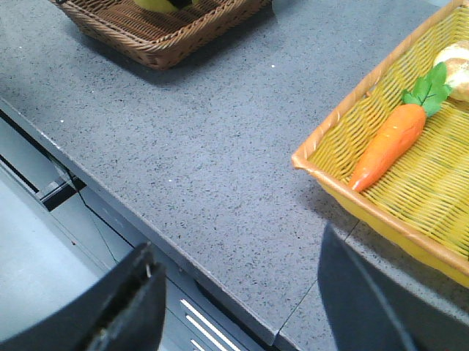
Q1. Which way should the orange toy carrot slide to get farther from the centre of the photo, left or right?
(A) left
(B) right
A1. (B) right

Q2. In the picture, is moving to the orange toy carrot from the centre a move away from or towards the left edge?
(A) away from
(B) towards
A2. (A) away from

